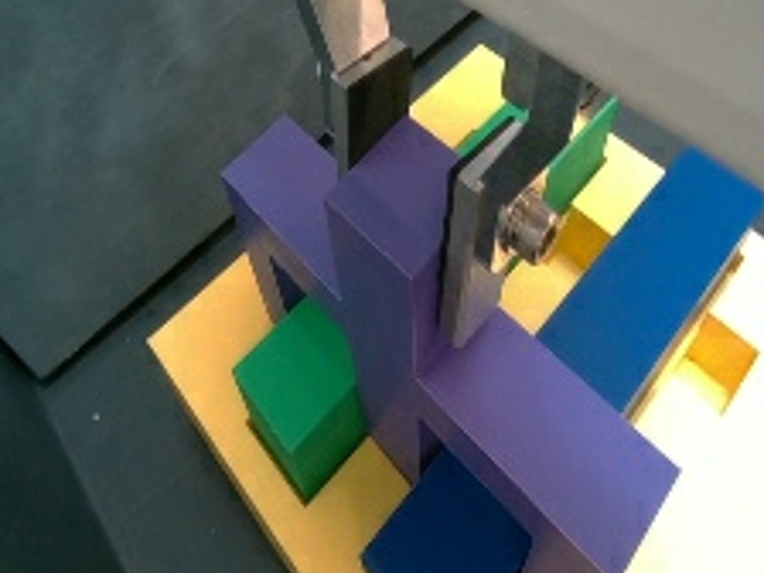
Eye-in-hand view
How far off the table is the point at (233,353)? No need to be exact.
0.05 m
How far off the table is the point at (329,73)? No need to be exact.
0.17 m
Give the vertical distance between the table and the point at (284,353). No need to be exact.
0.08 m
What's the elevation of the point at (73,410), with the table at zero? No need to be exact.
0.00 m
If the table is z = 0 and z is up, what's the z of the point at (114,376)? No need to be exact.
0.00 m
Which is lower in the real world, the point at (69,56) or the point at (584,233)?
the point at (584,233)
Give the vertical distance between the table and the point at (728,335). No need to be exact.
0.05 m
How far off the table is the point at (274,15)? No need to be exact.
0.06 m
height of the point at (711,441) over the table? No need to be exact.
0.05 m
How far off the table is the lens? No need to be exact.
0.24 m
